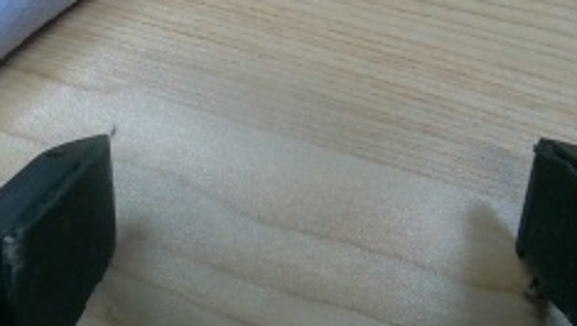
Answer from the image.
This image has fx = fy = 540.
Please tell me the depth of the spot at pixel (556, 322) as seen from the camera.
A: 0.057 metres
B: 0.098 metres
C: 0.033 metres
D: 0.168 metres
B: 0.098 metres
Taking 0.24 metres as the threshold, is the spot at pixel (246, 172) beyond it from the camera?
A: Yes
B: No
B: No
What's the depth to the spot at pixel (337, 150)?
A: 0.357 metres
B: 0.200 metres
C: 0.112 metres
C: 0.112 metres
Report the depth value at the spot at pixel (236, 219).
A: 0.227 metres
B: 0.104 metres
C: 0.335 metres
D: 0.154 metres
B: 0.104 metres
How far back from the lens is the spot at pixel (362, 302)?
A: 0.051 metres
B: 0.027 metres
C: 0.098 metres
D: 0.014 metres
C: 0.098 metres
